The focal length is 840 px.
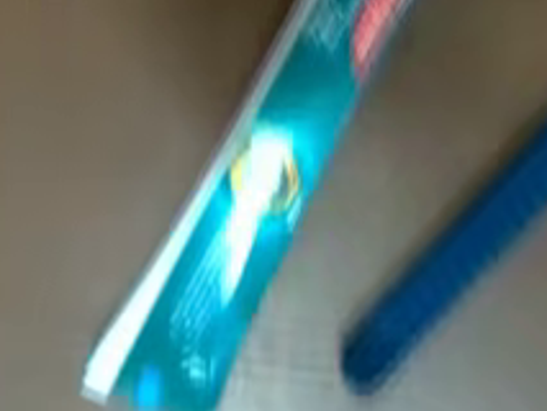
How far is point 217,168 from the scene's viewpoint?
19.3cm

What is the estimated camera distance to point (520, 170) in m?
0.196

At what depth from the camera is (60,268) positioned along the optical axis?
0.703 feet

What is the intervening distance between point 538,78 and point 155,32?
0.305 ft

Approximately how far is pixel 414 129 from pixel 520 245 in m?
0.039

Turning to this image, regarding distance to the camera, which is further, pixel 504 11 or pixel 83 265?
pixel 83 265

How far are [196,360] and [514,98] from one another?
9.9 centimetres

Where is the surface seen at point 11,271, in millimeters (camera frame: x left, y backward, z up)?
(65, -215, -16)

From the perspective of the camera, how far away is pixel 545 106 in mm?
196

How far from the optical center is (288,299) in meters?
0.210

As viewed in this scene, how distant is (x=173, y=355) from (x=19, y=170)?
2.32 inches

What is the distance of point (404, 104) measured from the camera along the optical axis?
199mm

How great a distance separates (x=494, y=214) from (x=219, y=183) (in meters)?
0.066

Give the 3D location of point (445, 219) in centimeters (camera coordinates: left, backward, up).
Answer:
(-4.2, -20.3, -0.3)

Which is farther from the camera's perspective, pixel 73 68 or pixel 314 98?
pixel 73 68

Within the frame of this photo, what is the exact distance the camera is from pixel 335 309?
0.210m

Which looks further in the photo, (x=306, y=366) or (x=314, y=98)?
(x=306, y=366)

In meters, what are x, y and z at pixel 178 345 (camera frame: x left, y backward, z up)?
(0.022, -0.204, -0.033)

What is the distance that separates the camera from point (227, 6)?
0.652 ft

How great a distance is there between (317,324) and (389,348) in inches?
0.75

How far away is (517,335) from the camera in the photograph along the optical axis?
20.7 centimetres
